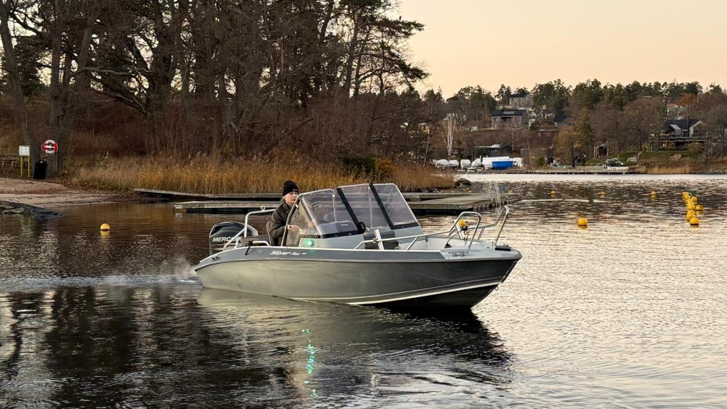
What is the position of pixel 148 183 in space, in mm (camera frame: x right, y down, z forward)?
(-9649, -939, 41597)

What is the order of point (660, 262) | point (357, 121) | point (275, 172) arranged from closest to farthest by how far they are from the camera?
1. point (660, 262)
2. point (275, 172)
3. point (357, 121)

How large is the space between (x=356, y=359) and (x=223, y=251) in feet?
15.9

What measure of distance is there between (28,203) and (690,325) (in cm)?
3036

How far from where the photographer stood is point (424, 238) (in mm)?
12815

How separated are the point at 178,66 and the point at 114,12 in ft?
13.7

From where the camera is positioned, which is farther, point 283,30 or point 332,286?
point 283,30

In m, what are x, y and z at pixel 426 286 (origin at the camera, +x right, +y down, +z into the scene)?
(0.80, 1.05, 11.79)

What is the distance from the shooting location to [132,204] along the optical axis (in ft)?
119

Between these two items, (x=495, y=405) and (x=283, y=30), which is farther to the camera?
(x=283, y=30)

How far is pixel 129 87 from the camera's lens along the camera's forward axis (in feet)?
174

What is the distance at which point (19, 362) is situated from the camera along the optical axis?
31.1ft

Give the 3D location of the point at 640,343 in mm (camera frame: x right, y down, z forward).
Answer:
(3082, 1541, 10169)

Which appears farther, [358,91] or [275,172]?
[358,91]

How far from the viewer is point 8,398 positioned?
8.03 metres

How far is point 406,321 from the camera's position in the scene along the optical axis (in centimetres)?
1180

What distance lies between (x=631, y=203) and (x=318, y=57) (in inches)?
664

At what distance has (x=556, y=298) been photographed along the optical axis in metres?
13.4

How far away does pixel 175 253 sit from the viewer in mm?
19655

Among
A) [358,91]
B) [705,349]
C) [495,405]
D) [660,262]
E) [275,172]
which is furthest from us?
[358,91]

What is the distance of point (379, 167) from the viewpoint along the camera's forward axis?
4552 centimetres

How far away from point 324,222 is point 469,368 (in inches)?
162

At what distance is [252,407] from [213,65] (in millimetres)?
39899
